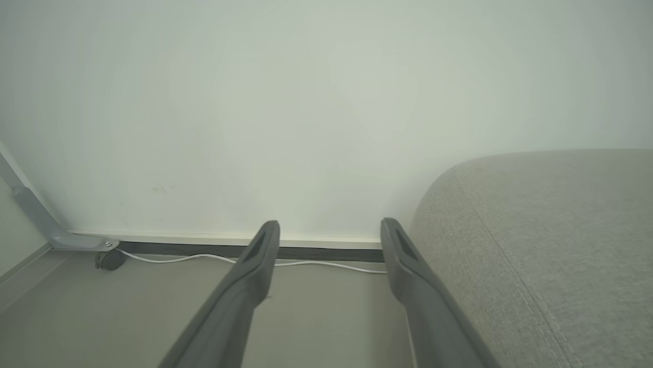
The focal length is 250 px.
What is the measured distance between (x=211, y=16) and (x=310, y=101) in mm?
198

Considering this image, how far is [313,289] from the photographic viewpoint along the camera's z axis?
1.847ft

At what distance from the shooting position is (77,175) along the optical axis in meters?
0.60

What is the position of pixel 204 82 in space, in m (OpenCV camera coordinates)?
(-0.205, -0.185, 0.439)

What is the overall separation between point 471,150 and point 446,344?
0.47 metres

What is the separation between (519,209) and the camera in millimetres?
210

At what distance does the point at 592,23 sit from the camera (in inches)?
12.56

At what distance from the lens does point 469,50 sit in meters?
0.36

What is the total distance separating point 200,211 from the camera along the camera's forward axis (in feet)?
2.03

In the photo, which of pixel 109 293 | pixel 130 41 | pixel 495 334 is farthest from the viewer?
pixel 109 293

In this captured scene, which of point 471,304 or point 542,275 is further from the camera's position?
point 471,304

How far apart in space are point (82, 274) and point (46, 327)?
156mm

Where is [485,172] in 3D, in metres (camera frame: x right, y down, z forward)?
(0.182, -0.017, 0.278)

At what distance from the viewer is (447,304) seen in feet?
0.22

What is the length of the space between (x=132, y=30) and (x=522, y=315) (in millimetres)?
609

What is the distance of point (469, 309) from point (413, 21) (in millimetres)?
369

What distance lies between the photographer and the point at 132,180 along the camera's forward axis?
586 millimetres

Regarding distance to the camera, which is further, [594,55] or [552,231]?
[594,55]

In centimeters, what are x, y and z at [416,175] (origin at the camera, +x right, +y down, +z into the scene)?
(18.3, -2.4, 49.1)

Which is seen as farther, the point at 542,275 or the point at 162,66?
the point at 162,66

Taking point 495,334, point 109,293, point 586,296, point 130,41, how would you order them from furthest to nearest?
1. point 109,293
2. point 130,41
3. point 495,334
4. point 586,296

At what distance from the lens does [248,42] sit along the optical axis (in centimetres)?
39.7

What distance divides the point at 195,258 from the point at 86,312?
247mm
